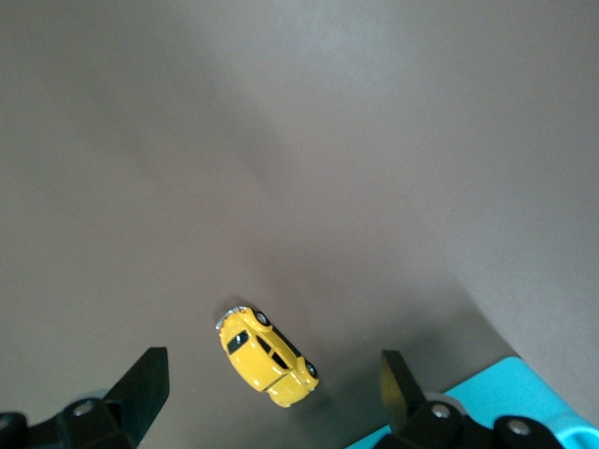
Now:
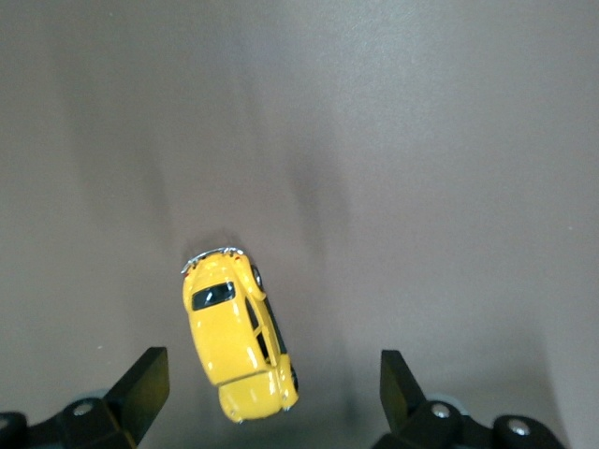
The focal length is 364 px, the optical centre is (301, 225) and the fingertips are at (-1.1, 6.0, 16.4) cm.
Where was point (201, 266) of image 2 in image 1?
[226, 324]
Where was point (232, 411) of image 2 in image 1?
[281, 402]
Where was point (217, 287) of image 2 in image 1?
[238, 335]
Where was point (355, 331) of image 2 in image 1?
[339, 323]
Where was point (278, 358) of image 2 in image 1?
[294, 362]
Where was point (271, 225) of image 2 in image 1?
[258, 282]
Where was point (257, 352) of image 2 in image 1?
[276, 365]
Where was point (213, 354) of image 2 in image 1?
[252, 375]
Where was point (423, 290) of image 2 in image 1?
[372, 283]
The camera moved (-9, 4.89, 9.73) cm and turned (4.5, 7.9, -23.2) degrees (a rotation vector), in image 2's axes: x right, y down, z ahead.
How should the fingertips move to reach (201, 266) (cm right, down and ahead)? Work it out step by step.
Same point in image 1: (226, 324)
Lens distortion: small
Without the rotation = (226, 324) rotated by (-4.5, -7.9, 23.2) degrees = (129, 309)
Disparity in x = 129 − 201 = -72 px
Pixels from centre = 129 − 301 = -172 px
Depth = (focal length × move right − pixels from centre × move ahead) ÷ disparity = (364 × (-9) − (-172) × 9.73) ÷ (-72) = (-3276 − (-1673.56)) ÷ (-72) = -1602.44 ÷ (-72) = 22.3 cm
Right of the camera = (x − centre x) × depth ÷ focal length = (201 − 301) × 22.3 ÷ 364 = -6.1 cm
Down from the camera = (y − centre y) × depth ÷ focal length = (266 − 225) × 22.3 ÷ 364 = 2.5 cm
Offset = (right, down, depth) − fingertips = (-6.1, 2.5, 22.3) − (-1.1, 6.0, 16.4) = (-5.0, -3.5, 5.9) cm
Between the fingers? no
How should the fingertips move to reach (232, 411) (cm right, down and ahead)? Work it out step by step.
Same point in image 1: (281, 402)
Lens distortion: small
Without the rotation = (281, 402) rotated by (-4.5, -7.9, 23.2) degrees = (150, 410)
Disparity in x = 150 − 232 = -82 px
Pixels from centre = 150 − 301 = -151 px
Depth = (focal length × move right − pixels from centre × move ahead) ÷ disparity = (364 × (-9) − (-151) × 9.73) ÷ (-82) = (-3276 − (-1469.23)) ÷ (-82) = -1806.77 ÷ (-82) = 22.0 cm
Right of the camera = (x − centre x) × depth ÷ focal length = (232 − 301) × 22.0 ÷ 364 = -4.2 cm
Down from the camera = (y − centre y) × depth ÷ focal length = (411 − 225) × 22.0 ÷ 364 = 11.2 cm
Offset = (right, down, depth) − fingertips = (-4.2, 11.2, 22.0) − (-1.1, 6.0, 16.4) = (-3.1, 5.2, 5.6) cm
Between the fingers? no
